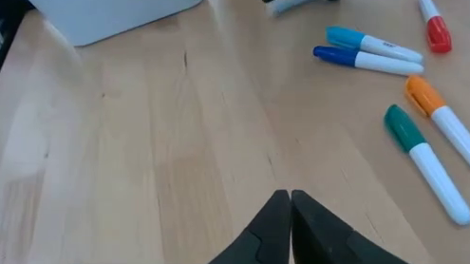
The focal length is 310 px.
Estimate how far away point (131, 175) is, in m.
0.237
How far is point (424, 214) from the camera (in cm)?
17.4
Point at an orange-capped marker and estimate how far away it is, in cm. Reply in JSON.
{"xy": [423, 95], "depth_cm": 21.5}
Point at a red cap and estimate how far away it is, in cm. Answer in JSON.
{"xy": [438, 33], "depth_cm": 24.9}
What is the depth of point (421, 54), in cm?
25.2
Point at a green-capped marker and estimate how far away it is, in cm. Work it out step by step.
Pixel: (404, 131)
Edges: (388, 109), (469, 222)
Apparent span = √((469 − 388)² + (222 − 109)²) = 139 px
True span ≈ 8.7 cm
Depth = focal length × true span ÷ apparent span = 310 × 8.7 ÷ 139 = 19.4 cm
